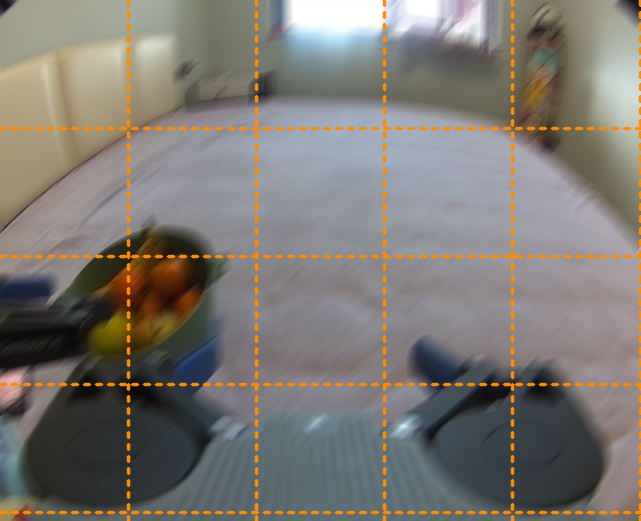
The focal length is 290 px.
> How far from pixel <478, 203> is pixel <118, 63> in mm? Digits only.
1551
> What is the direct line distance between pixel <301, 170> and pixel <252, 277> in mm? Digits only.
366
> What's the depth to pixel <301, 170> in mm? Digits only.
671
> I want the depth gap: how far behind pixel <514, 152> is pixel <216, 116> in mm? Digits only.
346
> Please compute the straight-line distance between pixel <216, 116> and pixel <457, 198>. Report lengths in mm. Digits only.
1184
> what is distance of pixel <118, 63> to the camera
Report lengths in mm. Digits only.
916
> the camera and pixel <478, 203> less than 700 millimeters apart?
Yes.
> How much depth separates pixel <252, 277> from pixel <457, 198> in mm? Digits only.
165
